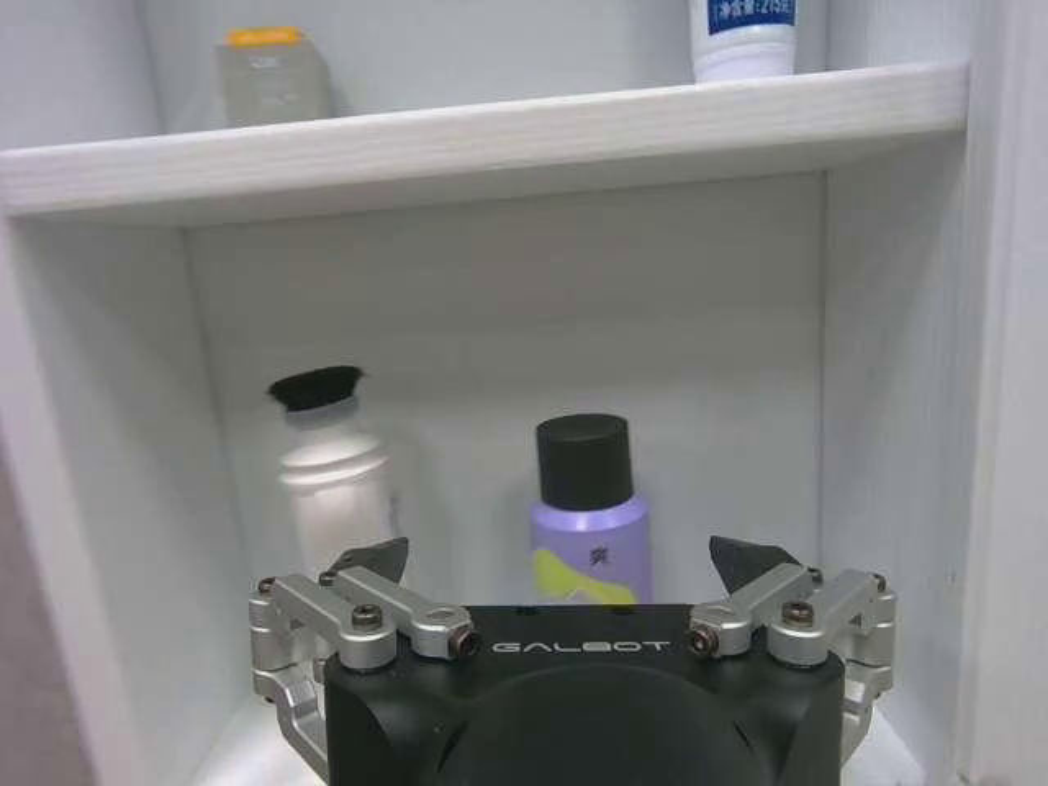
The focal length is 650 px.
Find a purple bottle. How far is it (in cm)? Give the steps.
Location: (591, 547)
Endpoints: (532, 512), (646, 507)
Size in the image = √((646 - 532)² + (512 - 507)²) = 114 px
Physical size ≈ 4.0 cm
Depth = focal length × physical size / size in the image = 650 × 4.0 / 114 = 22.8 cm
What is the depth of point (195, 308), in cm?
26.9
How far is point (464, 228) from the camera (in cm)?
26.4
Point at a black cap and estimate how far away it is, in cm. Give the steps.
Location: (583, 449)
Endpoints: (581, 414), (588, 510)
Size in the image = √((588 - 581)² + (510 - 414)²) = 96 px
Physical size ≈ 3.4 cm
Depth = focal length × physical size / size in the image = 650 × 3.4 / 96 = 23.0 cm
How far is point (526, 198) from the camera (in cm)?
26.1
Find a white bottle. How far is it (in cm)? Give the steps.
Location: (744, 40)
Endpoints: (693, 40), (795, 40)
Size in the image = 795 - 693 = 102 px
Physical size ≈ 3.3 cm
Depth = focal length × physical size / size in the image = 650 × 3.3 / 102 = 21.0 cm
